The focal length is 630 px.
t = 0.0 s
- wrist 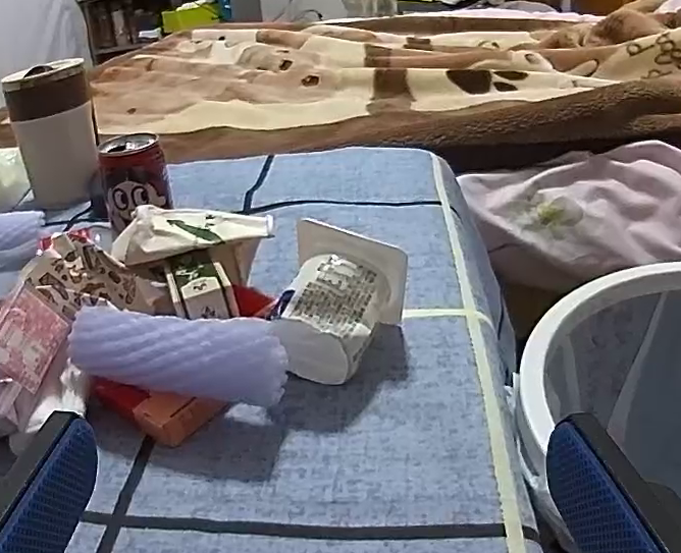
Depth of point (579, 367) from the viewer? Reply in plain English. The distance from the camera to point (579, 367) is 35.0 cm.
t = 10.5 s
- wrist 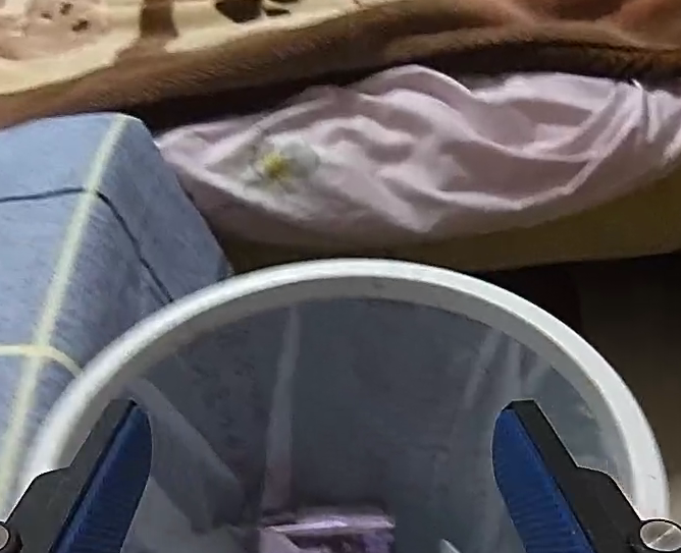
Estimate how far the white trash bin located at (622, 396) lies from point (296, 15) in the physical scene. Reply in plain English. The white trash bin located at (622, 396) lies at a distance from point (296, 15) of about 79.6 cm.
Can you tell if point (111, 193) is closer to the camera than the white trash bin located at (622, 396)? no
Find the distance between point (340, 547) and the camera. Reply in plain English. The z-distance from the camera to point (340, 547) is 30.6 cm.
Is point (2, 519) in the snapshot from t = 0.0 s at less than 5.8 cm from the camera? no
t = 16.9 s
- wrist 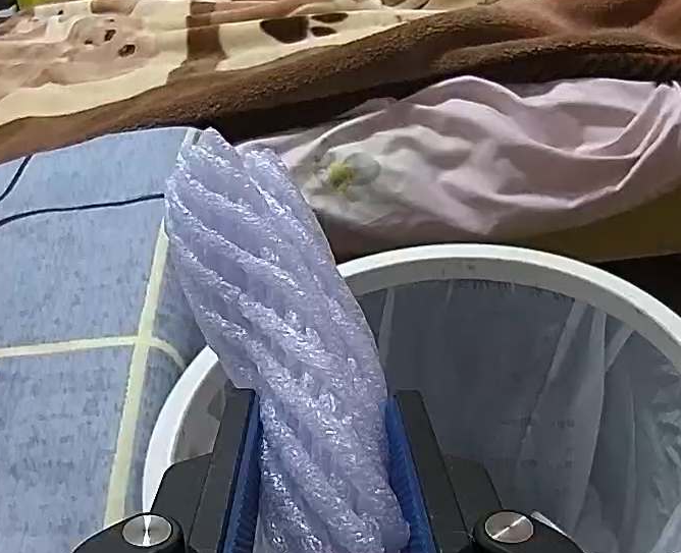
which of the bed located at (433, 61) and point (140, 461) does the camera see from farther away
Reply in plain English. Between the bed located at (433, 61) and point (140, 461), the more distant from the lens is the bed located at (433, 61).
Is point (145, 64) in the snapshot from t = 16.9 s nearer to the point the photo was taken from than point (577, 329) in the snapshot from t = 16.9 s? no
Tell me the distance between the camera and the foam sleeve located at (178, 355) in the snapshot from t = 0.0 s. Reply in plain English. From the lens, the foam sleeve located at (178, 355) in the snapshot from t = 0.0 s is about 26.8 cm away.
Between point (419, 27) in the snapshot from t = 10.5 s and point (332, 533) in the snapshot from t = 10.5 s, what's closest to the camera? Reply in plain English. Weighing point (419, 27) in the snapshot from t = 10.5 s against point (332, 533) in the snapshot from t = 10.5 s for camera distance, the nearer is point (332, 533) in the snapshot from t = 10.5 s.
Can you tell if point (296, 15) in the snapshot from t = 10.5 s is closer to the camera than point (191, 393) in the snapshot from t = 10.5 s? no
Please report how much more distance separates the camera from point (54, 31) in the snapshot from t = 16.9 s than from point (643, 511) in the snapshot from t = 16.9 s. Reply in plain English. Seen from the camera, point (54, 31) in the snapshot from t = 16.9 s lies further off than point (643, 511) in the snapshot from t = 16.9 s by about 100.1 cm.
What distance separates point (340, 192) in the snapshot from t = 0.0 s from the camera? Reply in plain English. The photo places point (340, 192) in the snapshot from t = 0.0 s at a depth of 52.3 cm.
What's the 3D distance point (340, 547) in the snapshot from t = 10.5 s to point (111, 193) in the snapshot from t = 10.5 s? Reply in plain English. A straight line from point (340, 547) in the snapshot from t = 10.5 s to point (111, 193) in the snapshot from t = 10.5 s would be 27.8 cm long.
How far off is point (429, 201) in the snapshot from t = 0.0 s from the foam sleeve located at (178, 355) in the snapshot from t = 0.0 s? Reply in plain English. Point (429, 201) in the snapshot from t = 0.0 s lies at a distance from the foam sleeve located at (178, 355) in the snapshot from t = 0.0 s of about 28.0 cm.
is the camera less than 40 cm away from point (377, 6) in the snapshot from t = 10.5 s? no
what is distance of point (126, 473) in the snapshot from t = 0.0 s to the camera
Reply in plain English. Point (126, 473) in the snapshot from t = 0.0 s is at a depth of 26.2 cm.
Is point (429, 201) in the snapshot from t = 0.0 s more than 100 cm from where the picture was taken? no
